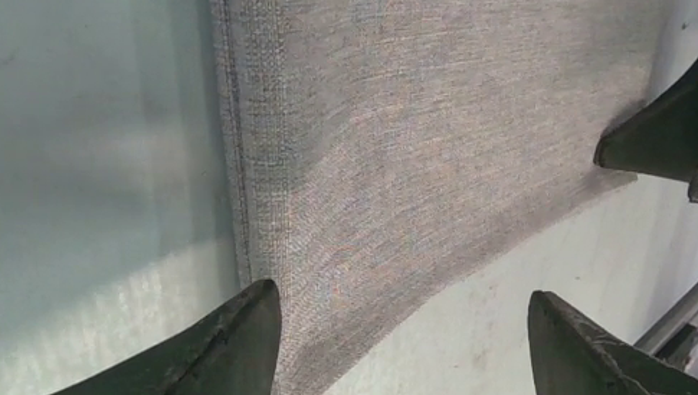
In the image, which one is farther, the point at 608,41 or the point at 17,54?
the point at 608,41

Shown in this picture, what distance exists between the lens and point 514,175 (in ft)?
0.838

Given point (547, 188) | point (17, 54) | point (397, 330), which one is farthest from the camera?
point (547, 188)

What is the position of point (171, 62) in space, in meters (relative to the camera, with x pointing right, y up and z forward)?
(-0.039, 0.030, 0.143)

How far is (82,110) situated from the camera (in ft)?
0.437

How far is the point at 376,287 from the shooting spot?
207 millimetres

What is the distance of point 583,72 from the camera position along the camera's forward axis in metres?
0.270

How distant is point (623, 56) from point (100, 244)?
25.7 centimetres

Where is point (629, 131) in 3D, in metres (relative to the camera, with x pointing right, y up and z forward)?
(0.143, 0.033, 0.303)

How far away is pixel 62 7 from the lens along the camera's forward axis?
0.125 meters

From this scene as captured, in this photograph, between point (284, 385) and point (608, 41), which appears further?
point (608, 41)

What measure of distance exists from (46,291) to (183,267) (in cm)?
3.2

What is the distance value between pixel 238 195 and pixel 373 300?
6.8cm

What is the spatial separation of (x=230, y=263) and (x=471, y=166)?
10.2 cm

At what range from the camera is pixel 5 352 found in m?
0.136

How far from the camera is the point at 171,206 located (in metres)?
0.154

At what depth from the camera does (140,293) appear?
15.5cm

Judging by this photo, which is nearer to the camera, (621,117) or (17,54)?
(17,54)

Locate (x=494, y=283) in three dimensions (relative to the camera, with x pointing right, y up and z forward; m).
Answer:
(0.067, -0.039, 0.278)

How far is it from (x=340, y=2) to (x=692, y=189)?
16.2 centimetres

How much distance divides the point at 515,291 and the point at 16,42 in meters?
0.237

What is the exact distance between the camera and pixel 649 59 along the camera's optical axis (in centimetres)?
32.2

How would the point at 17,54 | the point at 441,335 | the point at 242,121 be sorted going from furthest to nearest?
the point at 441,335
the point at 242,121
the point at 17,54
